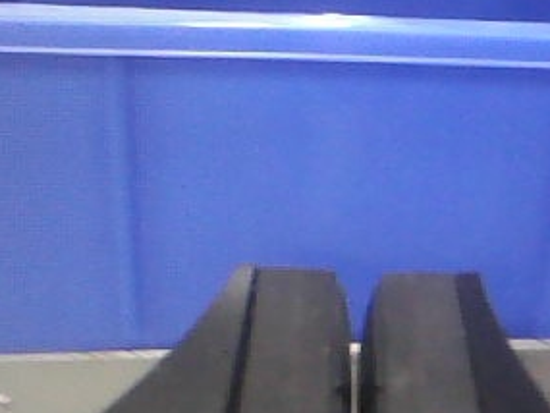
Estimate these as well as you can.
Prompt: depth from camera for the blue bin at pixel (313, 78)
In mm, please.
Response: It's 382 mm away.

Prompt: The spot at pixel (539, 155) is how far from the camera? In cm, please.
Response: 40.9 cm or so.

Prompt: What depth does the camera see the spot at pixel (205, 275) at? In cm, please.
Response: Close to 43.7 cm.

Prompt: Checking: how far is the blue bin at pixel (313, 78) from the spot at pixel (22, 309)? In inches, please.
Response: approx 6.8 in

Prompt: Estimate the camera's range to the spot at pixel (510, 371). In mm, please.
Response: Close to 102 mm.

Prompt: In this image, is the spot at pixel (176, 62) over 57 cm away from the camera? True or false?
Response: false

